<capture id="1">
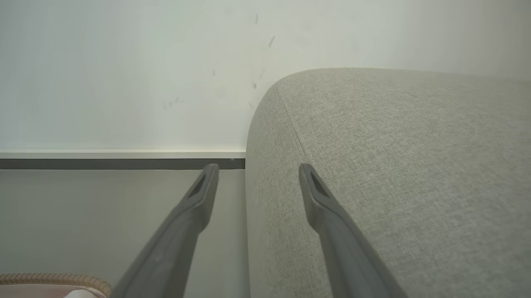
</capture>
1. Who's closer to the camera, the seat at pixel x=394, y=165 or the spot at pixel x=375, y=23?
The seat at pixel x=394, y=165
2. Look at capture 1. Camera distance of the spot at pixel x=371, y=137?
5.6 inches
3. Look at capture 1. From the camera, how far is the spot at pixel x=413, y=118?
6.0 inches
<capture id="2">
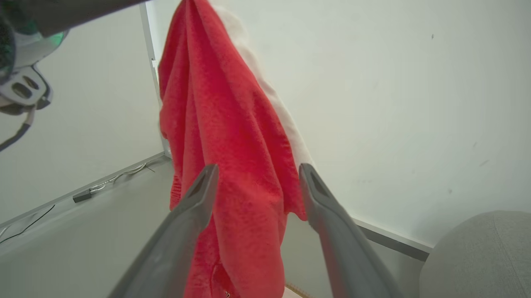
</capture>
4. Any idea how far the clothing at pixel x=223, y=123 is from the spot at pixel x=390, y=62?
18.9 inches
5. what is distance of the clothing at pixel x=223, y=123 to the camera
5.5 inches
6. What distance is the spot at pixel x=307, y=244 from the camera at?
25.4 inches
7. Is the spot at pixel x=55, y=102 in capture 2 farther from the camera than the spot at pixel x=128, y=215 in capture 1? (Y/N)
Y
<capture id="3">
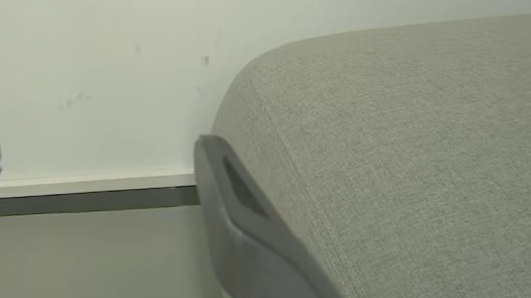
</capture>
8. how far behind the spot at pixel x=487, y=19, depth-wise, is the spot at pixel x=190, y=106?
5.8 inches
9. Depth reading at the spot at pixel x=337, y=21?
26.3 inches
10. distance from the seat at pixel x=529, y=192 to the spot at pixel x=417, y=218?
2.3 inches
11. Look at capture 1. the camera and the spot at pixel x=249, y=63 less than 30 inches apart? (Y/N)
Y
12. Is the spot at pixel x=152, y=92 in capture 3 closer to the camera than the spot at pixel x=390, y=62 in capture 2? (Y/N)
N
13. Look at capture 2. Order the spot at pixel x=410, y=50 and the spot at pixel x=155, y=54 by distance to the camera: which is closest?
The spot at pixel x=410, y=50
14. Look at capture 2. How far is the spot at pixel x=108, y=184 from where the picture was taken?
33.4 inches
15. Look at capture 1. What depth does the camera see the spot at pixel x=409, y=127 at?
5.6 inches
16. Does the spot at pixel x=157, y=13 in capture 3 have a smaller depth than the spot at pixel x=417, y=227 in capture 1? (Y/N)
N
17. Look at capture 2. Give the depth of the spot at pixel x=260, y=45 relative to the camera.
23.3 inches
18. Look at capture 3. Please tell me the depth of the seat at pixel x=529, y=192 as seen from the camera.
12.4 inches
